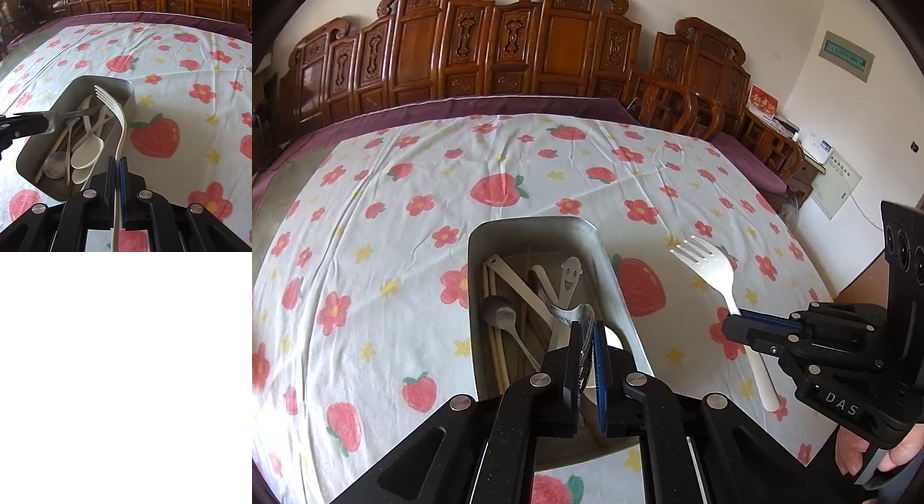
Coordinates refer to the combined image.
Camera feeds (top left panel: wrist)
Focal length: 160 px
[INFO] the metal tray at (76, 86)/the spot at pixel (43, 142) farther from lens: metal tray at (76, 86)
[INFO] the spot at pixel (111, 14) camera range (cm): 104.4
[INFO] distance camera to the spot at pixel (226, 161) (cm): 21.1
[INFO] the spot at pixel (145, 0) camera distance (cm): 95.9
